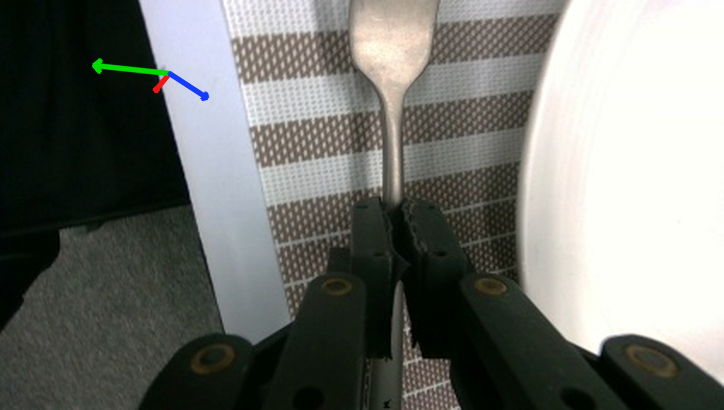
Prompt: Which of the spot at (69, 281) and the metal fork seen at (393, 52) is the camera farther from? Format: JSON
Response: {"estimate": "spot at (69, 281)"}

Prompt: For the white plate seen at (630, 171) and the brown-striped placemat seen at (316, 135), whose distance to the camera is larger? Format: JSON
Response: {"estimate": "white plate"}

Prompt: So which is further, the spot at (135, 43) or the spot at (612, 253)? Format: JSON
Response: {"estimate": "spot at (135, 43)"}

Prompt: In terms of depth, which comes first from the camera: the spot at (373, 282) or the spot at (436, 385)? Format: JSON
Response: {"estimate": "spot at (373, 282)"}

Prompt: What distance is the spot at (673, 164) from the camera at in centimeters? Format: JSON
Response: {"estimate_cm": 13.5}

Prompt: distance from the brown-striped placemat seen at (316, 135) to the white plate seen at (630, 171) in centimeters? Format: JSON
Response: {"estimate_cm": 11.1}

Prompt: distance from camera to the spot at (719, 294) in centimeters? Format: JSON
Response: {"estimate_cm": 15.3}

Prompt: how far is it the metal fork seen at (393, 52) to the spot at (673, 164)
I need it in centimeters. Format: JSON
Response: {"estimate_cm": 12.3}

